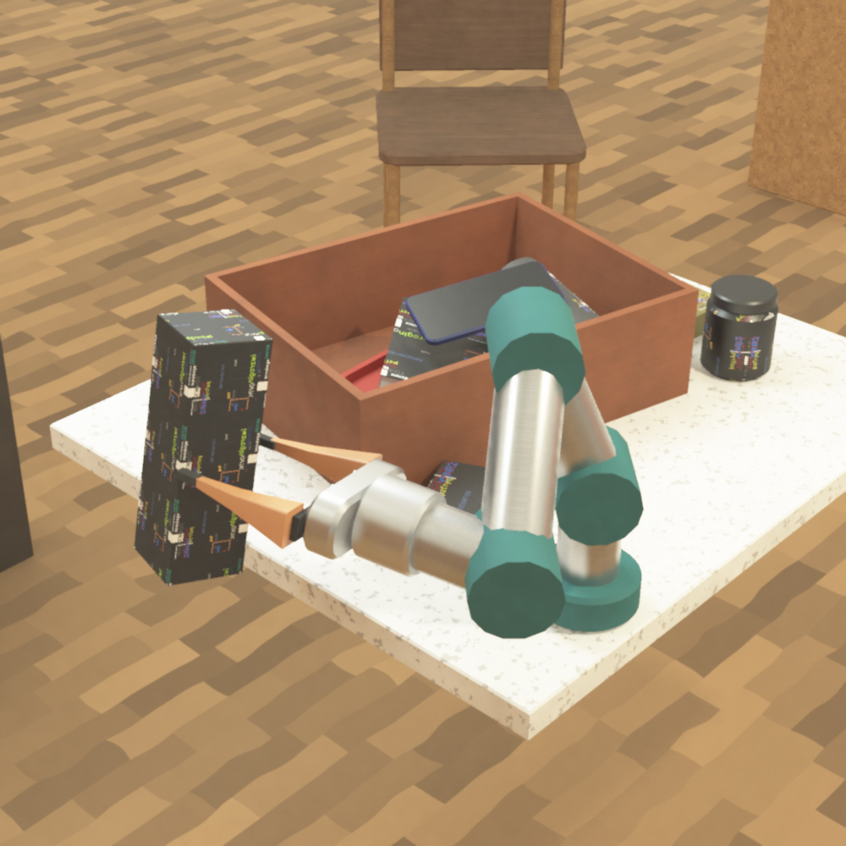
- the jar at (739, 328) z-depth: 5.3 feet
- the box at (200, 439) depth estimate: 3.9 feet
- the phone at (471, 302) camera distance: 5.2 feet
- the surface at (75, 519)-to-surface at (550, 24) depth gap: 2.0 feet
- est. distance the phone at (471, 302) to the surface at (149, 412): 1.5 feet
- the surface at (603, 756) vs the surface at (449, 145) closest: the surface at (603, 756)
